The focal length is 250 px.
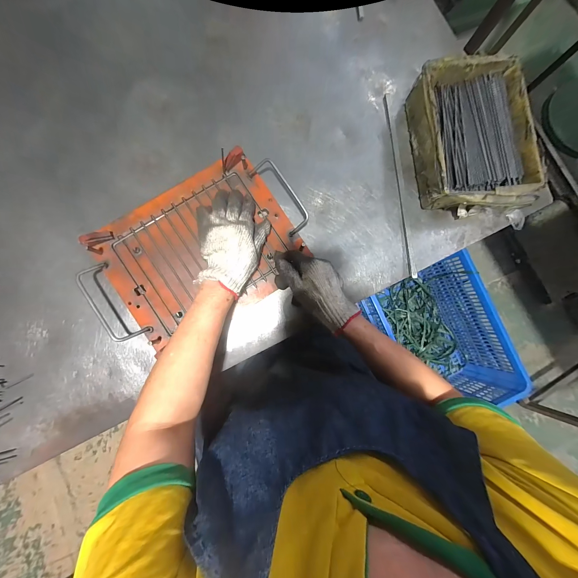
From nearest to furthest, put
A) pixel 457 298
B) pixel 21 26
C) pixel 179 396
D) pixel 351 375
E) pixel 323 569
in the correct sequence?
pixel 323 569
pixel 179 396
pixel 351 375
pixel 21 26
pixel 457 298

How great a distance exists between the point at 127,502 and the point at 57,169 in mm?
531

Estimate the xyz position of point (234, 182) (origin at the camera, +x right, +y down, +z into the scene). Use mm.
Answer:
(-96, -191, 442)

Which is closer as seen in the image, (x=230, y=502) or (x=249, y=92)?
(x=230, y=502)

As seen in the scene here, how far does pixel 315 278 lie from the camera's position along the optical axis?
0.350 m

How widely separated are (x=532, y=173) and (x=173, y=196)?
61.1cm

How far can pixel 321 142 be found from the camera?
1.546 feet

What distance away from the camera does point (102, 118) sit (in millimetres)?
450

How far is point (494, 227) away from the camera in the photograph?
47.6cm

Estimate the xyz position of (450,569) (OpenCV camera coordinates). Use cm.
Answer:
(9.7, 16.9, 14.9)

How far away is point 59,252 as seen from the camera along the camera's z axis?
16.55 inches

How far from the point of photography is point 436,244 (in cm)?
46.8

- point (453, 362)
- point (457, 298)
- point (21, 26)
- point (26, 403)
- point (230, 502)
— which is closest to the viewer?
point (230, 502)

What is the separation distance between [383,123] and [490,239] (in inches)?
43.08

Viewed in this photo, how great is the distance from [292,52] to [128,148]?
36.1cm

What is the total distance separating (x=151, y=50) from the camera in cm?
47.5

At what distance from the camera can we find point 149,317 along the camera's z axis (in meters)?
0.410

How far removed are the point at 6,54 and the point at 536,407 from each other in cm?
186.7

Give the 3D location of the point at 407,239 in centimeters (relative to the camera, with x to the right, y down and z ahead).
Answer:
(22.1, -9.2, 46.1)

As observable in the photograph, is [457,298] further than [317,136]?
Yes

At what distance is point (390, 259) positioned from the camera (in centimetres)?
46.1

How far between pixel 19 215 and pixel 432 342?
1363mm

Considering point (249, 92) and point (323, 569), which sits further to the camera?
point (249, 92)
